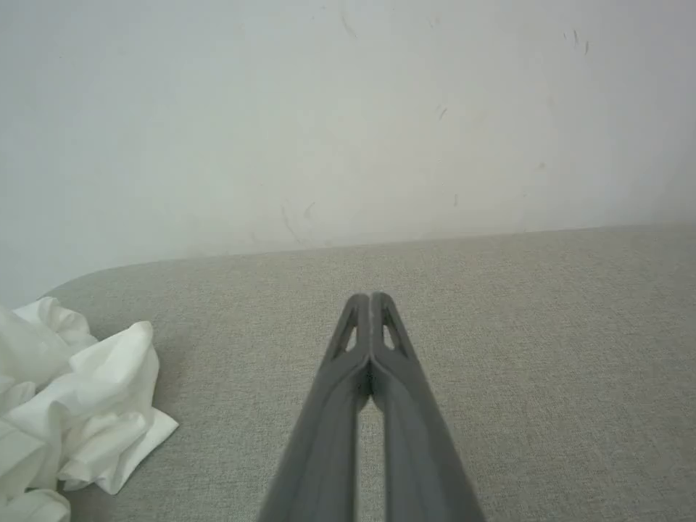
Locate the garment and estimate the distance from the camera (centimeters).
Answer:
(28, 406), 20.5 centimeters

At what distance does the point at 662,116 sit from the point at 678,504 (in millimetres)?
521

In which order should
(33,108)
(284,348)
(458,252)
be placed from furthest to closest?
(33,108) > (458,252) > (284,348)

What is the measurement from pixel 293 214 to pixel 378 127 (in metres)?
0.19

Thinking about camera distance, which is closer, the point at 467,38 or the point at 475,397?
the point at 475,397

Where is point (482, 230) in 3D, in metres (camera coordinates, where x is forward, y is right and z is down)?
(0.572, 0.221, -0.049)

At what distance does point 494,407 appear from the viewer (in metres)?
0.22

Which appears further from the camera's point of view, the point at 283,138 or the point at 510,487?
the point at 283,138

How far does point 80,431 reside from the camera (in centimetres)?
22.0

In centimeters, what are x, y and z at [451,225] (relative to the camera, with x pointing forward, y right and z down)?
(56.9, 16.7, -5.7)

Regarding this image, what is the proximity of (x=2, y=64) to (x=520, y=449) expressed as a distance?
69.1cm

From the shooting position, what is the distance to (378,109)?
46.8 centimetres

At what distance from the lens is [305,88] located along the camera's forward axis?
0.46m

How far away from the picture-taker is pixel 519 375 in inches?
9.45

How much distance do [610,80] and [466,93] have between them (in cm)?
19.5

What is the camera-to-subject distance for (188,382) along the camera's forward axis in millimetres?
278

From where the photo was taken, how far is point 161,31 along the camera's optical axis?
426 millimetres

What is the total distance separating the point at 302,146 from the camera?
1.645 ft
